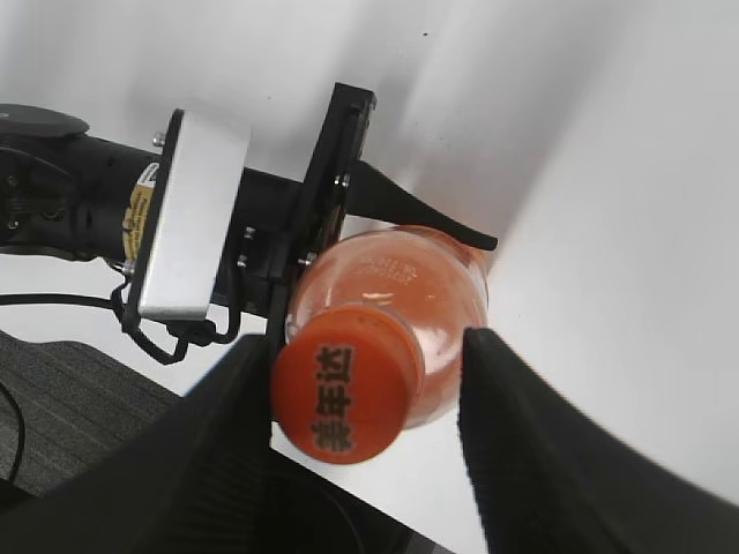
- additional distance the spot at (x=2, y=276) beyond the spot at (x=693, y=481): 0.091 m
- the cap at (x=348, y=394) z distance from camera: 0.111 m
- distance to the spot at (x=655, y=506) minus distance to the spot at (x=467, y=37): -0.260 m
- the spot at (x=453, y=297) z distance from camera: 0.147 m
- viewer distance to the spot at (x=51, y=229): 0.260 m
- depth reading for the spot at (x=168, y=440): 0.079 m
